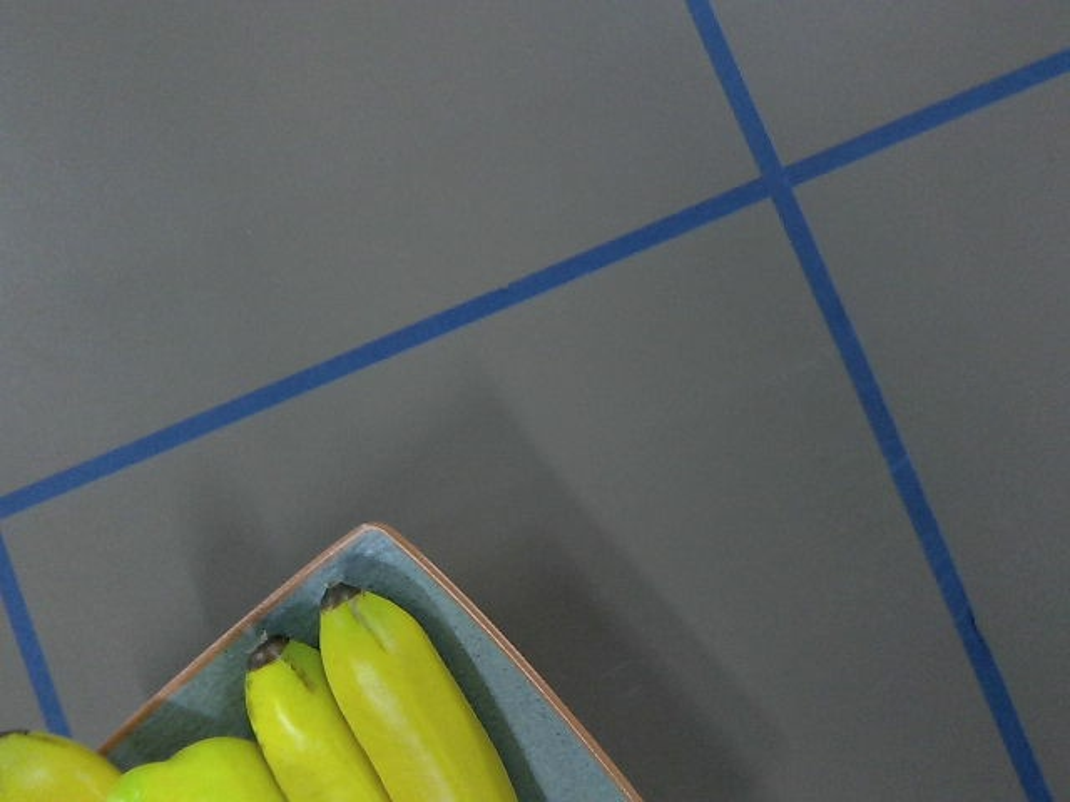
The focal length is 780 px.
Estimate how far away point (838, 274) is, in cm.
35.5
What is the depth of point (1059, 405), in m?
0.348
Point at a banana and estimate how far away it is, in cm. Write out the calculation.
Location: (413, 722)
Endpoints: (354, 733), (451, 678)
Span in the image = sqrt((451 - 354)^2 + (733 - 678)^2) = 112 px
True span ≈ 4.0 cm
Depth = focal length * true span / span in the image = 780 * 4.0 / 112 = 27.9 cm
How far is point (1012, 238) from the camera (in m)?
0.352
